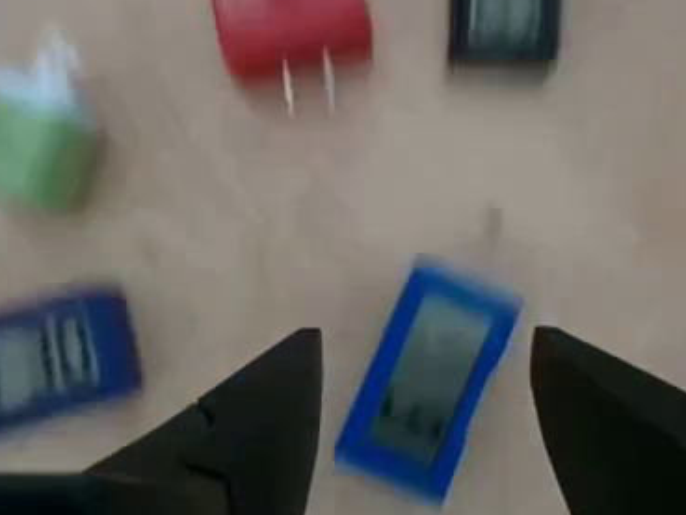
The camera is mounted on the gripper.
A curtain drawn across the picture starting from the right side would cover which first, the blue clock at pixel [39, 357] or the grey display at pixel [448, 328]?
=> The grey display
Taking x as the pixel column, increasing rightward, which object would argmin over x return: the grey display or the blue clock?
=> The blue clock
